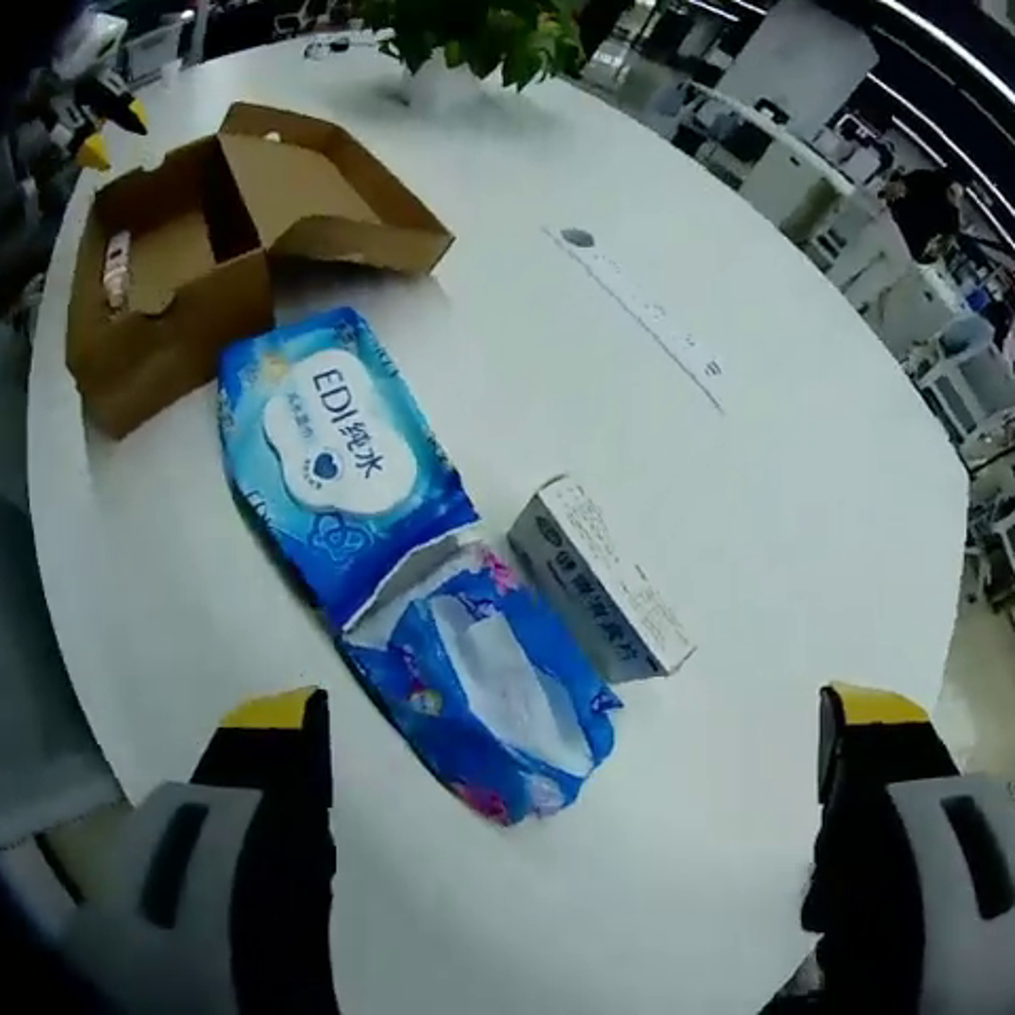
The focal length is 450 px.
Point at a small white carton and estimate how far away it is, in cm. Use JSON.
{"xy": [601, 576], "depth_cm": 21.9}
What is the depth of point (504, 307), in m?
0.356
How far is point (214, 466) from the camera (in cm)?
22.0
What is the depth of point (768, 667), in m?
0.305
